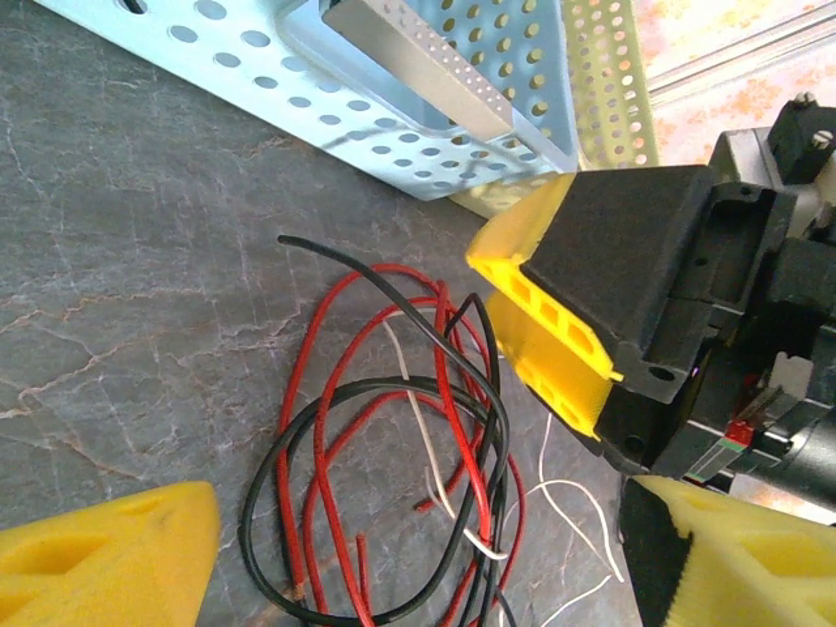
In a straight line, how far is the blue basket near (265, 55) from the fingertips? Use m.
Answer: 0.140
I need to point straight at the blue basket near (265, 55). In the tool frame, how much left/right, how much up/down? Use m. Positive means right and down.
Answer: (-0.048, -0.075)
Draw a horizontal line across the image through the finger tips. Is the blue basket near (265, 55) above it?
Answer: yes
